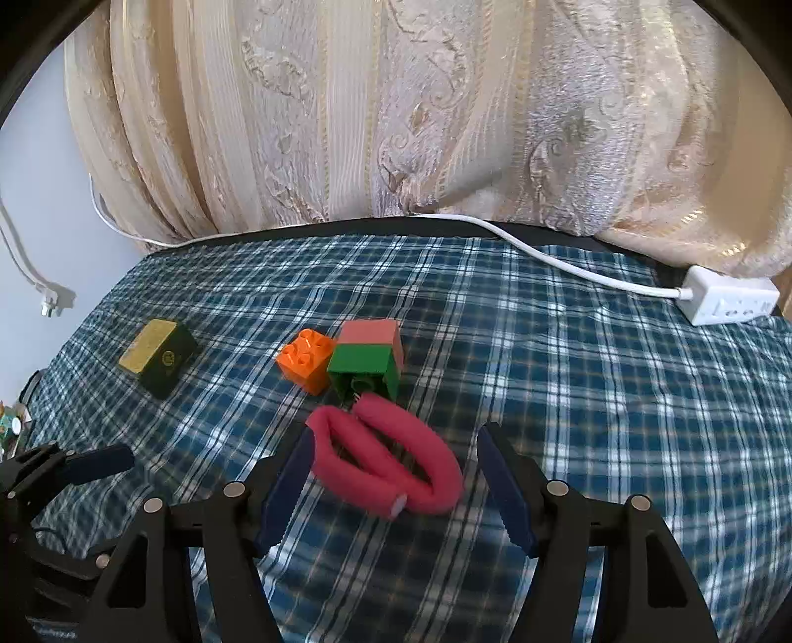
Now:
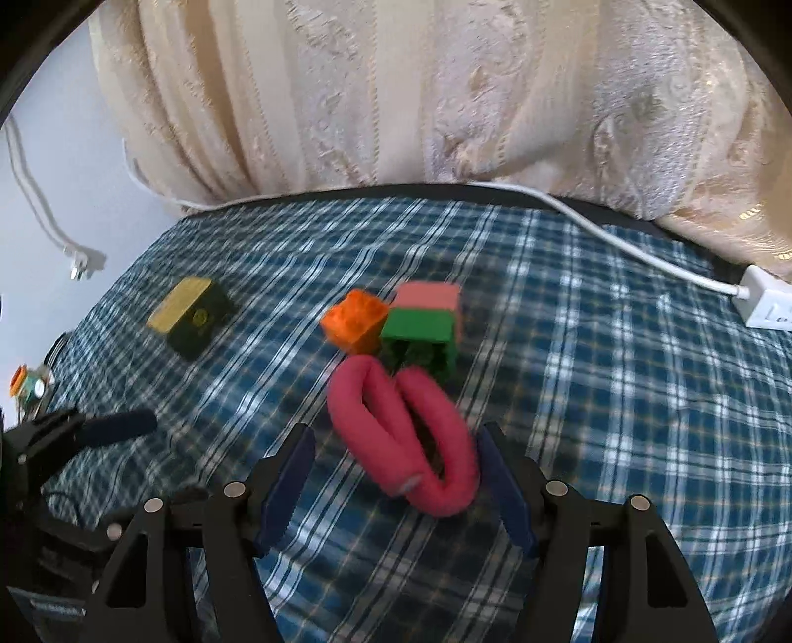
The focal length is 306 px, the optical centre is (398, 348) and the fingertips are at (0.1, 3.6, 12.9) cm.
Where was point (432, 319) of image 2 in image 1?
[372, 353]
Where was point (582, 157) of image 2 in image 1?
[520, 183]
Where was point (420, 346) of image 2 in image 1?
[364, 379]
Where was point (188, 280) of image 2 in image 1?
[156, 321]
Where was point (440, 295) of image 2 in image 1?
[380, 330]
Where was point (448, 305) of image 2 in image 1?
[388, 340]
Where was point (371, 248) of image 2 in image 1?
[321, 286]
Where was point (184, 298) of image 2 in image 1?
[153, 338]
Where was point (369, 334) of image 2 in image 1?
[318, 369]
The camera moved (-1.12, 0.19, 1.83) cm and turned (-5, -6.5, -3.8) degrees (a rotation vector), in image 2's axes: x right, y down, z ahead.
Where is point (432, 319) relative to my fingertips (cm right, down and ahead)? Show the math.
Match in image 1: (372, 353)
Lens distortion: small
Corrected for the turn = (372, 353) rotated by (5, 6.5, 3.8) degrees = (407, 326)
Shift in x = 407 - 432 = -25 px
Pixels from centre = 407 - 398 = 9 px
Depth = (focal length · move right - pixels from centre · move ahead) / shift = (306 · (-1.12) - 9 · 1.83) / (-25) = (-342.72 - 16.47) / (-25) = -359.19 / (-25) = 14.4 cm
Right of the camera = (x - centre x) · depth / focal length = (432 - 398) · 14.4 / 306 = 1.6 cm
Down from the camera = (y - centre y) · depth / focal length = (319 - 348) · 14.4 / 306 = -1.4 cm
From the fingertips = (right, down, depth) - fingertips = (1.6, -1.4, 14.4) - (0.1, 3.6, 12.9) = (1.5, -5.0, 1.5) cm
Between the fingers? no
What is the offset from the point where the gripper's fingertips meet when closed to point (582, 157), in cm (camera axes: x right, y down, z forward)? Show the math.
Match in image 1: (520, 183)
Lens distortion: too large to triangulate
Depth ≈ 19.3 cm
Right of the camera ≈ 16.2 cm
Down from the camera ≈ -16.8 cm
From the fingertips = (right, down, depth) - fingertips = (16.2, -16.8, 19.3) - (0.1, 3.6, 12.9) = (16.1, -20.4, 6.4) cm
Between the fingers? no
